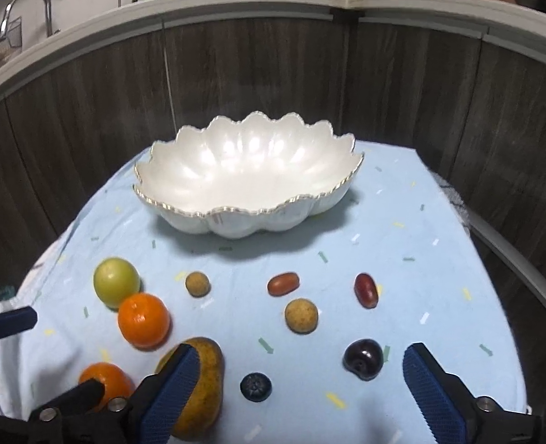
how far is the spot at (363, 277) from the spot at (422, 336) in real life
7.4 centimeters
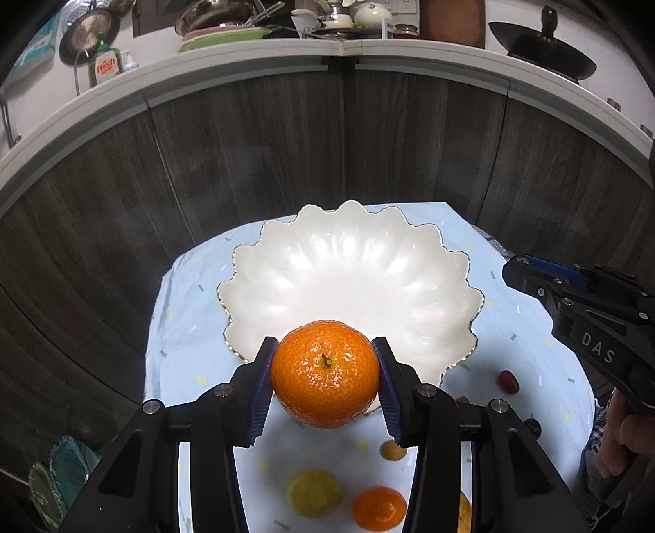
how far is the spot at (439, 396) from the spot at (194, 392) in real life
26.3 centimeters
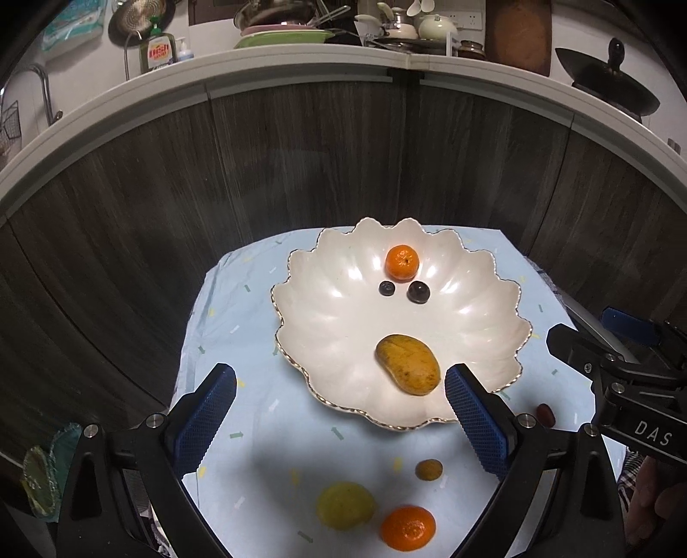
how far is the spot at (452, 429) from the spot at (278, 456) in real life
17.4 centimeters
